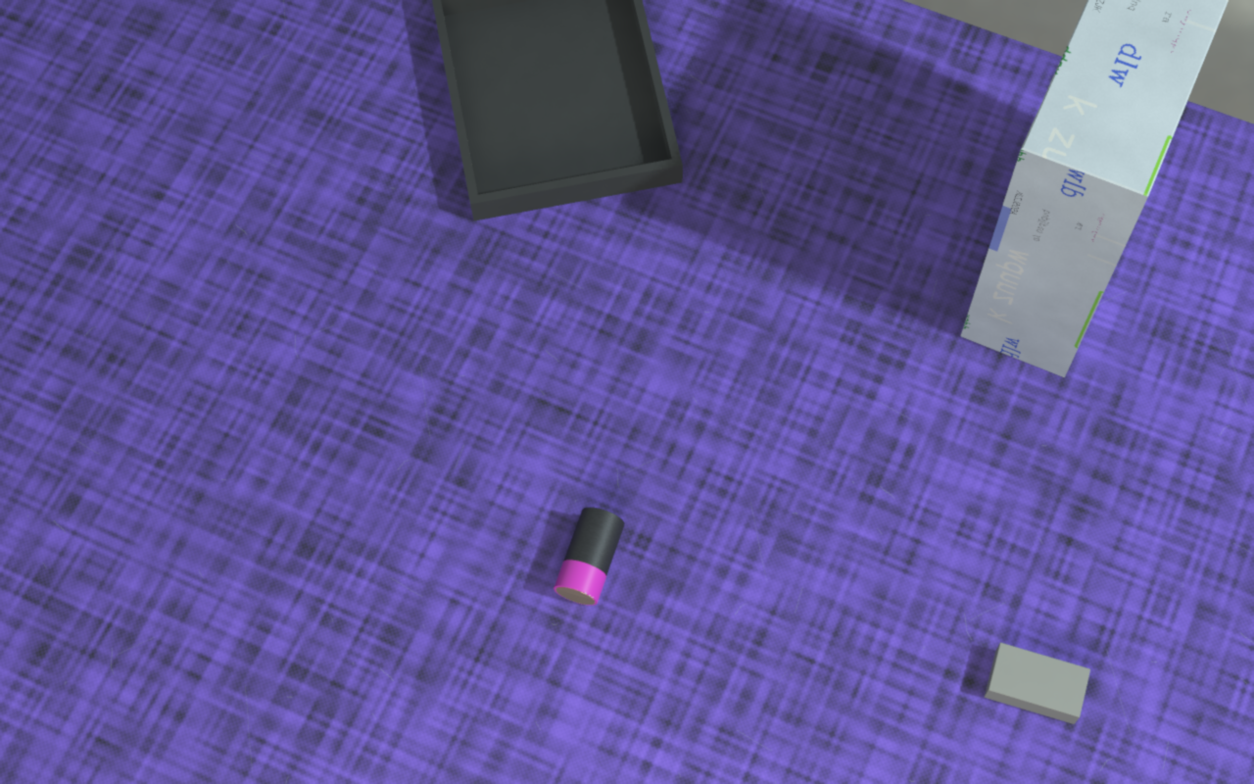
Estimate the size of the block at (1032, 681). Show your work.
True size ≈ 5.1 cm
Edge pixels: (992, 669), (1084, 697)
Size in the image = √((1084 - 992)² + (697 - 669)²) = 96 px
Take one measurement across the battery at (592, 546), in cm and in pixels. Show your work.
True size ≈ 5.4 cm
Edge pixels: (573, 601), (605, 511)
Size in the image = √((605 - 573)² + (601 - 511)²) = 96 px
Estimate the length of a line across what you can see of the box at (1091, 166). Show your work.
True size ≈ 6.6 cm
Edge pixels: (1024, 139), (1149, 191)
Size in the image = √((1149 - 1024)² + (191 - 139)²) = 135 px
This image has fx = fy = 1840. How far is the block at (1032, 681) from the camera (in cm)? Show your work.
Distance = focal length × true size / size in the image = 1840 × 5.1 / 96 = 97.8 cm
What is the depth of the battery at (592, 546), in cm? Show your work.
Distance = focal length × true size / size in the image = 1840 × 5.4 / 96 = 103.5 cm
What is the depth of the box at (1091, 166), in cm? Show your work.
Distance = focal length × true size / size in the image = 1840 × 6.6 / 135 = 90.0 cm
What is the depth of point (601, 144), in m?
1.173
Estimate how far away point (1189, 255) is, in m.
1.134
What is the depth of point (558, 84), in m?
1.192
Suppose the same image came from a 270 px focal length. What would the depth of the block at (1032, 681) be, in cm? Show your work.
Distance = focal length × true size / size in the image = 270 × 5.1 / 96 = 14.3 cm
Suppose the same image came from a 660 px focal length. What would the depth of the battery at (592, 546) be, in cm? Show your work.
Distance = focal length × true size / size in the image = 660 × 5.4 / 96 = 37.1 cm
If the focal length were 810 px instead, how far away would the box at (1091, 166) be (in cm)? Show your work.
Distance = focal length × true size / size in the image = 810 × 6.6 / 135 = 39.6 cm
